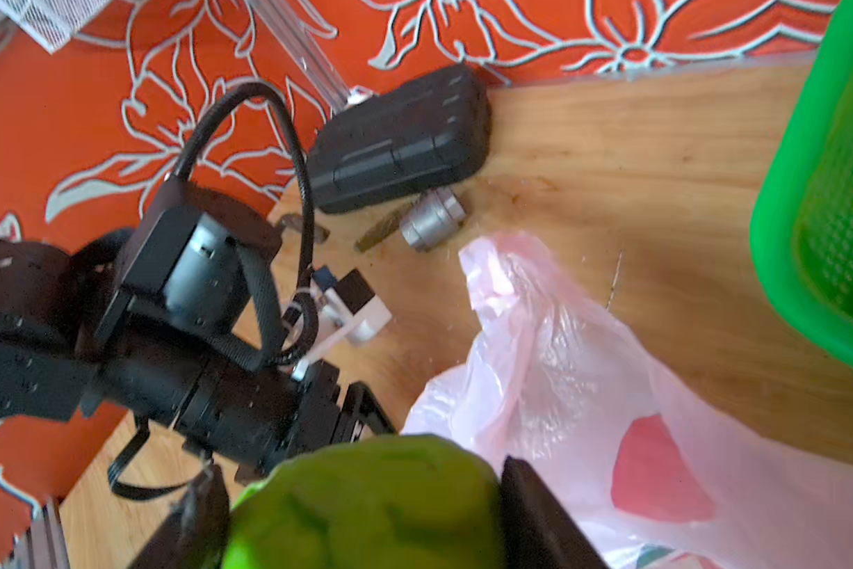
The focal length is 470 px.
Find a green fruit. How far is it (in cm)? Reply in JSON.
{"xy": [365, 540], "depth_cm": 7.1}
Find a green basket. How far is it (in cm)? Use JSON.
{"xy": [838, 276], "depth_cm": 25.4}
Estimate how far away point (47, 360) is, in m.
0.228
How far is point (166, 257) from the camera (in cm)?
23.5
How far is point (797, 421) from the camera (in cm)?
25.3
